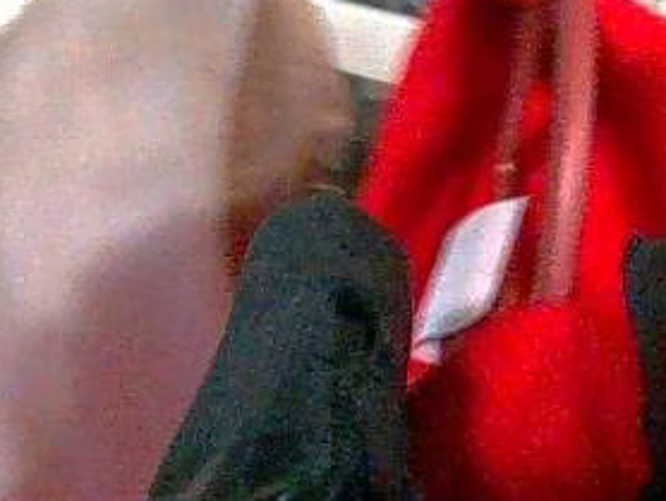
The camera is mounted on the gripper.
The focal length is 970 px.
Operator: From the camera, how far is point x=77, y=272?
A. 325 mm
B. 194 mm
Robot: A
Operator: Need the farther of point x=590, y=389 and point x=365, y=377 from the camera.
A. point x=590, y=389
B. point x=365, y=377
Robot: A
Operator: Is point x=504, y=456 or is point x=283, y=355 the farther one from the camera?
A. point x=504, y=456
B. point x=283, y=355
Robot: A
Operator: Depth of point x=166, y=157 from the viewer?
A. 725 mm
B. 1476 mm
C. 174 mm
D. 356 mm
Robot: D
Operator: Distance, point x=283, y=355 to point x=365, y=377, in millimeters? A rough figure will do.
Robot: 6 mm.
